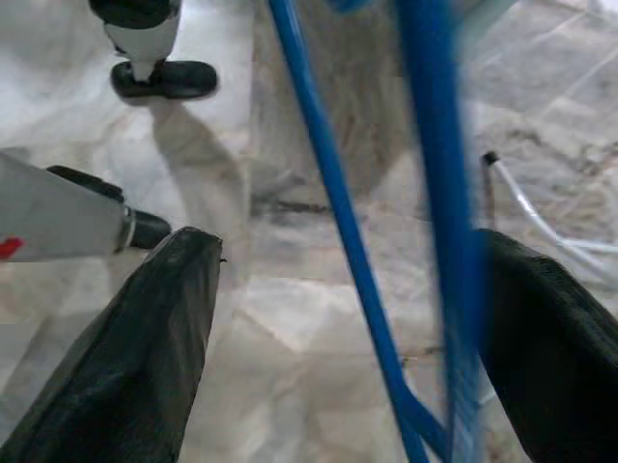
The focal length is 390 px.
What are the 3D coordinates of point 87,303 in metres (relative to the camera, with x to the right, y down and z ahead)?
(-0.386, 0.136, 0.688)

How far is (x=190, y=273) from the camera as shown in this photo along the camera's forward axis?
0.242 feet

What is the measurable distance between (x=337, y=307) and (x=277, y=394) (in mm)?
210

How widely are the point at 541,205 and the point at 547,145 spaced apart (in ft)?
0.474

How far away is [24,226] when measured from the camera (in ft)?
0.884

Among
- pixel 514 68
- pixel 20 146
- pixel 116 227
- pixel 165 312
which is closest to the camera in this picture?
pixel 165 312

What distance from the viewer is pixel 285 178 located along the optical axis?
0.767 m

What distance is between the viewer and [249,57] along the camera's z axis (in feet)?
2.463

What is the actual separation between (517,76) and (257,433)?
3.147ft

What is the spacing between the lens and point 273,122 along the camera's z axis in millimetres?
761

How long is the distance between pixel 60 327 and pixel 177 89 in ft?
1.524

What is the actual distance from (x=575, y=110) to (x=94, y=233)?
1055 mm

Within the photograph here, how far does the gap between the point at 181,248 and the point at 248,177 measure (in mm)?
684

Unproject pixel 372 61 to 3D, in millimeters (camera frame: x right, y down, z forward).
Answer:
(134, -343, 820)

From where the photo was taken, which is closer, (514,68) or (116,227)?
(116,227)

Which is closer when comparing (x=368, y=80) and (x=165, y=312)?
(x=165, y=312)

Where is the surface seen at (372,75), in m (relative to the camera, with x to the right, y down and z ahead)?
(0.133, -0.312, 0.818)

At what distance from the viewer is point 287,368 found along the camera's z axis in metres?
0.782

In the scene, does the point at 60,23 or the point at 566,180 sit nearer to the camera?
the point at 60,23

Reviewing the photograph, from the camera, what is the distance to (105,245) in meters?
0.401

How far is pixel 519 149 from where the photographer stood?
0.905 meters

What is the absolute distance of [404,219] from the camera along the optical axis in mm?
830

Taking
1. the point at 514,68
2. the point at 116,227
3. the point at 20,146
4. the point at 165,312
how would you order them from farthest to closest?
1. the point at 514,68
2. the point at 20,146
3. the point at 116,227
4. the point at 165,312
